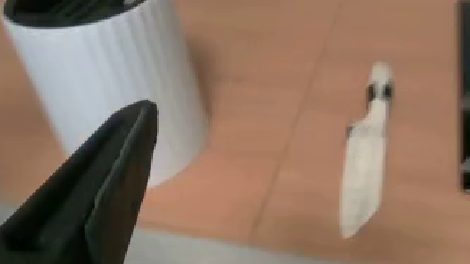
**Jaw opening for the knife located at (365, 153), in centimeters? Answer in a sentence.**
A grasp on the knife located at (365, 153) requires a jaw opening of about 4.5 cm.

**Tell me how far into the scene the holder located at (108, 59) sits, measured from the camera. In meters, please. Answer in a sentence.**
From the viewpoint of this photo, the holder located at (108, 59) is 0.393 m away.

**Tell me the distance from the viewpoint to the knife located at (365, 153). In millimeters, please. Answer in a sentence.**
The distance between the lens and the knife located at (365, 153) is 495 mm.

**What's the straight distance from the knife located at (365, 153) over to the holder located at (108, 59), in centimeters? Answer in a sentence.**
The vector from the knife located at (365, 153) to the holder located at (108, 59) has a length of 26.4 cm.

